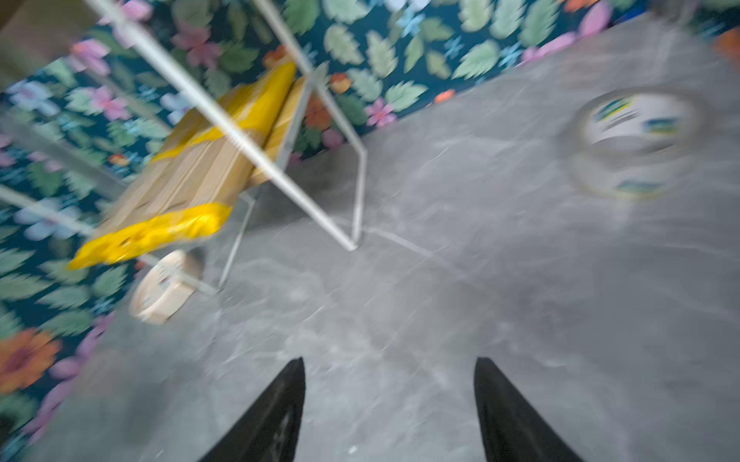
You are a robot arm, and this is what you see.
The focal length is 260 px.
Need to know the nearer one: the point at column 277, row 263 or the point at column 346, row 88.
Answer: the point at column 277, row 263
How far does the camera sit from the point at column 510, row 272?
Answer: 0.264 m
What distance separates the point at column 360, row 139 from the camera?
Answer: 0.532 m
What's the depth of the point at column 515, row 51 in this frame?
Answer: 0.451 m
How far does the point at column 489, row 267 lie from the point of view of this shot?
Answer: 0.276 m
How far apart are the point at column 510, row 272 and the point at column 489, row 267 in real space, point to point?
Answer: 0.020 m
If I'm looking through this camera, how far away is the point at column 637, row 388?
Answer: 0.185 m
